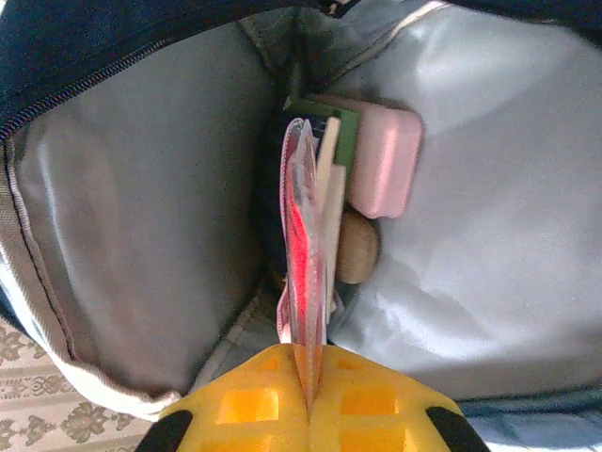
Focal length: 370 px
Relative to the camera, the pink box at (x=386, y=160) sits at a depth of twenty-five centimetres.
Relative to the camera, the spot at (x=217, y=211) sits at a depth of thirty centimetres.
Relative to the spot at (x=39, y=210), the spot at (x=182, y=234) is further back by nine centimetres.
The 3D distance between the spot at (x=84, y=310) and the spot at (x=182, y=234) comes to eight centimetres.
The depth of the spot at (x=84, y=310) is eighteen centimetres.
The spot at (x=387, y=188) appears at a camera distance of twenty-six centimetres.
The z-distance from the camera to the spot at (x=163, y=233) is twenty-four centimetres.
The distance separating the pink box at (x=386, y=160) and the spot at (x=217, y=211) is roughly fourteen centimetres.
